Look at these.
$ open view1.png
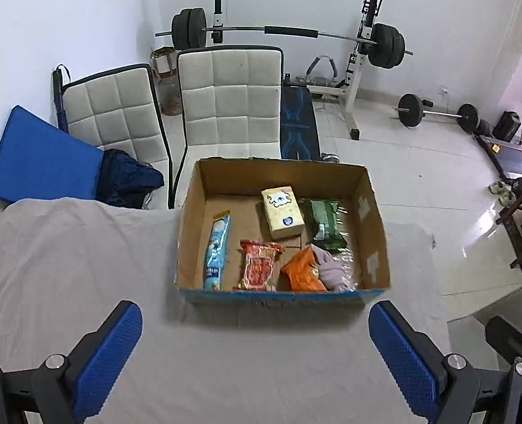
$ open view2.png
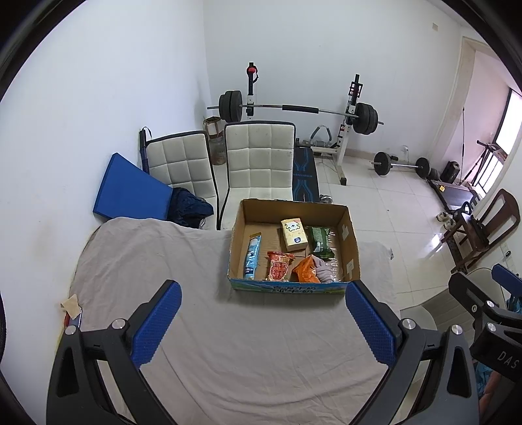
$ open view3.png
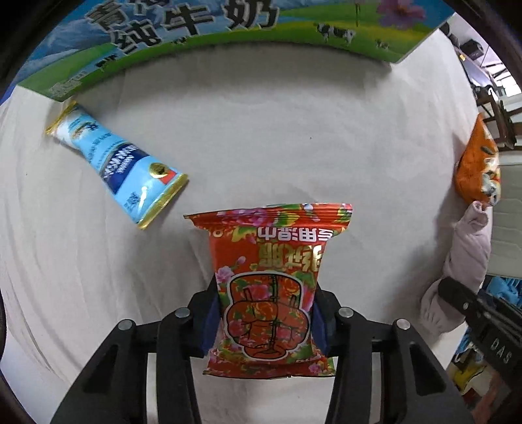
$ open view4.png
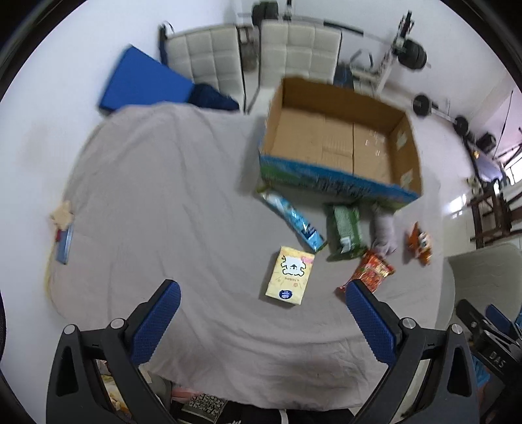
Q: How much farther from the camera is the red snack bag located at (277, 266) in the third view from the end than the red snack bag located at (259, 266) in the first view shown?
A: 6.9 cm
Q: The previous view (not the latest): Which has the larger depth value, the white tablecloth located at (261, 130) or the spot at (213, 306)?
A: the white tablecloth located at (261, 130)
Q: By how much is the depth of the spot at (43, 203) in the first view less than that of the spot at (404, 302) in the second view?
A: 56.9 cm
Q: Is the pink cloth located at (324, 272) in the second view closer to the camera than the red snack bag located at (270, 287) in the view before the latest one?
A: no
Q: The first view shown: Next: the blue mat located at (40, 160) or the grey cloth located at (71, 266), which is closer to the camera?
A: the grey cloth
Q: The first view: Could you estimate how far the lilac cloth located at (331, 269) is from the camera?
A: 44.1 cm
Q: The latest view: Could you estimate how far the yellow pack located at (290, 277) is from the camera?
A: 34.8 cm
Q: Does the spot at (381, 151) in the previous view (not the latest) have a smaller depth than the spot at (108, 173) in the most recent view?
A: yes
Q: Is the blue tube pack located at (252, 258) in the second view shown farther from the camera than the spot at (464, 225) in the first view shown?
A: no
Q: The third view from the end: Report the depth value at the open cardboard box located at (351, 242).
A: 50.8 cm
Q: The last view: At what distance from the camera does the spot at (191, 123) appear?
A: 44.8 cm
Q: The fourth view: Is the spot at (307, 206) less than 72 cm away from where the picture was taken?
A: yes
